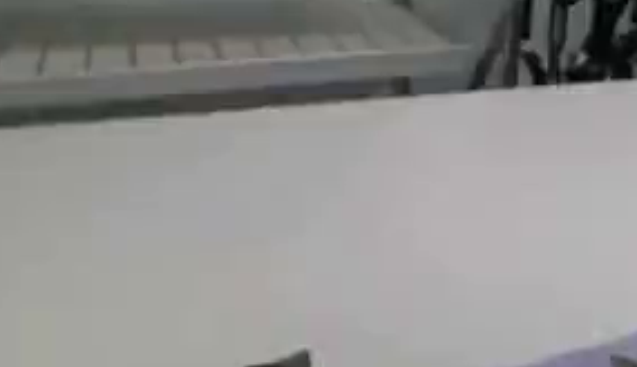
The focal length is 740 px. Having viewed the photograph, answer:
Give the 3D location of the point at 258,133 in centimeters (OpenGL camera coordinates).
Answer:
(-4.7, 4.1, -62.2)

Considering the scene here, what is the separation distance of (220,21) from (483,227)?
871 mm

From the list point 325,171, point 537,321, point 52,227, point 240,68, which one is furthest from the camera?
point 240,68

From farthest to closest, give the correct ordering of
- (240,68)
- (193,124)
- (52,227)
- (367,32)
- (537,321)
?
(367,32), (240,68), (193,124), (52,227), (537,321)

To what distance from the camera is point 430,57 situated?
1.078m

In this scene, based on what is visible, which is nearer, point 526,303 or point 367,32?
point 526,303

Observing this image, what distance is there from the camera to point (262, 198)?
508 mm

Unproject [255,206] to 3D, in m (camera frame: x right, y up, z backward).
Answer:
(-0.040, -0.016, -0.498)

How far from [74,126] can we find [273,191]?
213 mm

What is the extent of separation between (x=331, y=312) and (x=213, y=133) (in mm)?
279

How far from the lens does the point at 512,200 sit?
1.633ft

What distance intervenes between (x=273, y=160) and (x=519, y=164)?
0.613ft

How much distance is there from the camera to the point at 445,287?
0.401 meters

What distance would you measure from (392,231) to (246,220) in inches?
3.69

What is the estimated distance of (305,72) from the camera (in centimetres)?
105.1

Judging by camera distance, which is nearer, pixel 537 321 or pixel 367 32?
pixel 537 321

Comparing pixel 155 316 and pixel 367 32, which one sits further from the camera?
pixel 367 32

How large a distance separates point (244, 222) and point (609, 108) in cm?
38.0

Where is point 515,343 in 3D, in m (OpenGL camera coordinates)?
(0.097, -0.079, -0.352)

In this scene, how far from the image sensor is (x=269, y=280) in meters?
0.414

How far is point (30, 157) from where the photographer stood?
582mm

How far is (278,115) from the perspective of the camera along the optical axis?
66.0 cm

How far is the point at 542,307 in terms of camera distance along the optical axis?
379 mm
